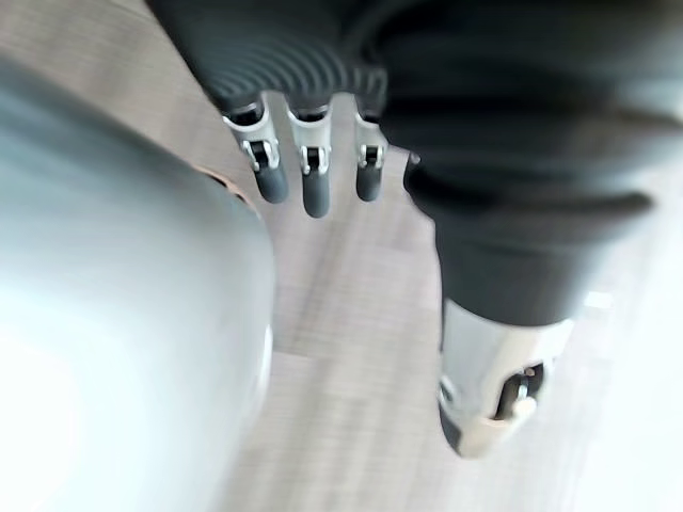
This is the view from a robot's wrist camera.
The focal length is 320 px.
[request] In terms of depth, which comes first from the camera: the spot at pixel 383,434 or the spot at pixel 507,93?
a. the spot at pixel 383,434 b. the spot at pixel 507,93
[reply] b
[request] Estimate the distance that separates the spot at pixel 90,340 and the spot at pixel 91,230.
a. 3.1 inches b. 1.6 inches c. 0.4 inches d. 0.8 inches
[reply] b
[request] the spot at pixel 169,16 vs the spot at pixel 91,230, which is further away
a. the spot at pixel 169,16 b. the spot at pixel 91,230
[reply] b
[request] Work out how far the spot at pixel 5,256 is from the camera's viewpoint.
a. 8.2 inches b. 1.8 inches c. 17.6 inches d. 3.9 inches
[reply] d
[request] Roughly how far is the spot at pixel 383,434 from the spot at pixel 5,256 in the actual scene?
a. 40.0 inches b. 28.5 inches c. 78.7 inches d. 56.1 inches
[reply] b
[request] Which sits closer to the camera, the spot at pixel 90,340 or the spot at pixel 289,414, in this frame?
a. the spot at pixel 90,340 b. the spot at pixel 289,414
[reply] a
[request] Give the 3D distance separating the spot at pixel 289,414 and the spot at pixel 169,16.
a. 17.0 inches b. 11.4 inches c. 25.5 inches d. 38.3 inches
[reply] c
